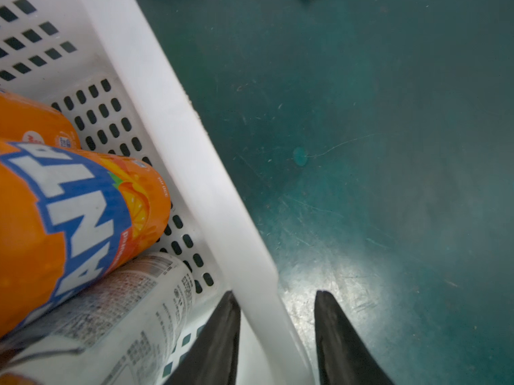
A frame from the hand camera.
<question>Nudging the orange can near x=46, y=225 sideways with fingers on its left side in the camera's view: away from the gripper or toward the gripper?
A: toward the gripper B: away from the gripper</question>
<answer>A</answer>
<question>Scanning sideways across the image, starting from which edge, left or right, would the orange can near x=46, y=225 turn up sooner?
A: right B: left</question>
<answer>B</answer>
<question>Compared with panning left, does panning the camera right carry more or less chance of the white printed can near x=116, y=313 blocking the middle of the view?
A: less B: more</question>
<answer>A</answer>
